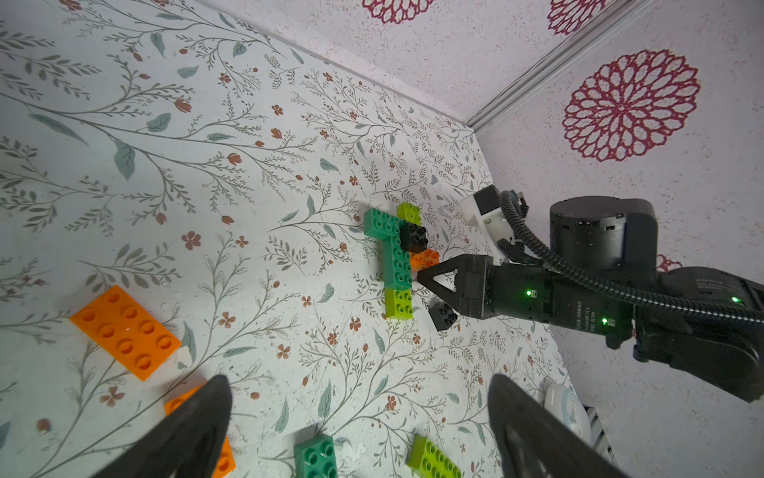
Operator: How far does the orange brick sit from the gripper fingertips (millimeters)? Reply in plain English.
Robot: roughly 207 mm
